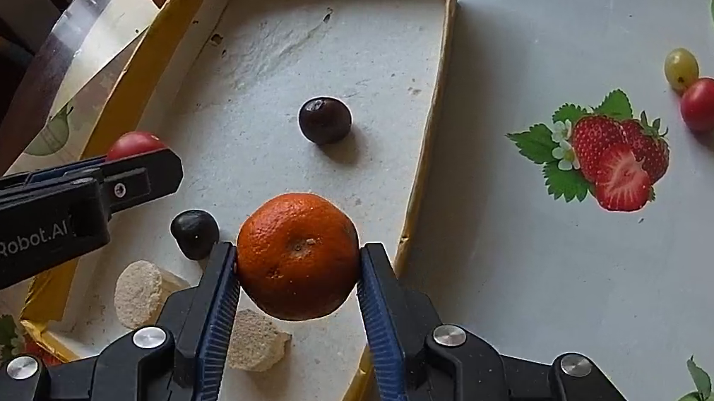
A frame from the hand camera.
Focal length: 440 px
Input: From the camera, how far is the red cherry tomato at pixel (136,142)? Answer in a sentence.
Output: Relative to the camera, the red cherry tomato at pixel (136,142) sits at a depth of 0.180 meters.
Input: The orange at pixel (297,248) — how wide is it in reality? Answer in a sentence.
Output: The width across the orange at pixel (297,248) works out to 0.033 meters.
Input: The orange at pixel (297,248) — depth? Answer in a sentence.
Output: Relative to the camera, the orange at pixel (297,248) sits at a depth of 0.110 meters.
